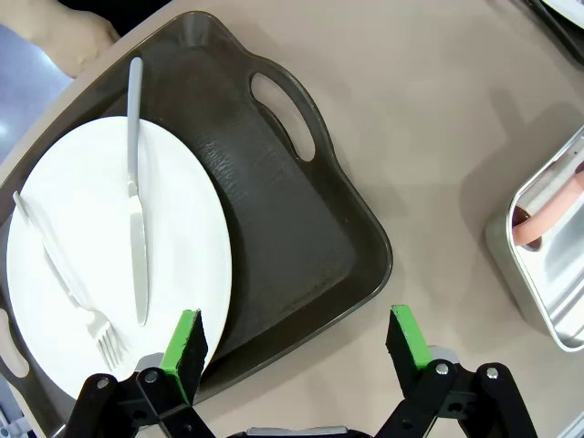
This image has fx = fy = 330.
**Question:** Checking: how far is the white plate @ (109,245) from my camera right now? A rough figure will do. Reply in plain English.
**Answer:** That's 24cm.

**Question:** distance from camera to the fork @ (64,273)? A rough figure will do. Reply in plain English.
**Answer:** I'd say 25cm.

**Question:** Looking at this photo, would you say the spot at (517,306) is nearer to the camera than the spot at (42,202)? Yes or no?
**Answer:** yes

**Question:** Say how far the fork @ (64,273) is from the spot at (331,244). A rough figure will do. Reply in plain English.
**Answer:** My estimate is 23cm.

**Question:** For this image, determine the depth of the spot at (563,172). A rough figure will do. Reply in plain English.
**Answer:** Approximately 17cm.

**Question:** Let me know the depth of the knife @ (136,211). A rough figure will do. Reply in plain English.
**Answer:** Its depth is about 24cm.

**Question:** depth from camera for the spot at (331,244)
A rough figure will do. Reply in plain English.
**Answer:** Estimated at 23cm.

**Question:** Less than 20cm from the camera: is that where the spot at (83,341) is? Yes or no?
**Answer:** no

